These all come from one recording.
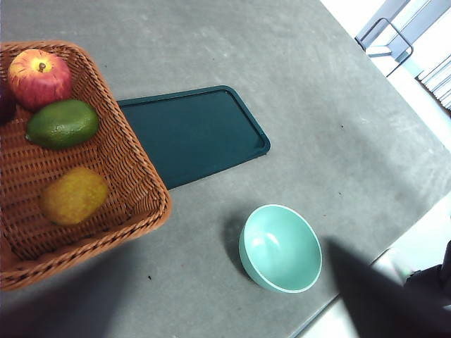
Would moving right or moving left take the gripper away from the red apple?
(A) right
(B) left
A
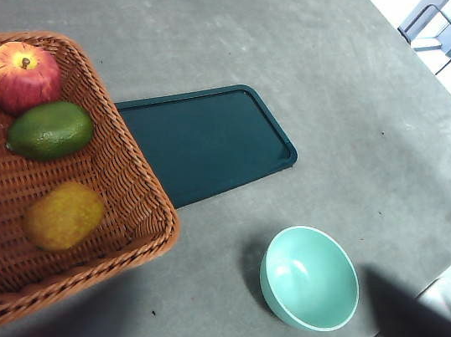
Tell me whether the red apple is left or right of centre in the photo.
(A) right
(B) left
B
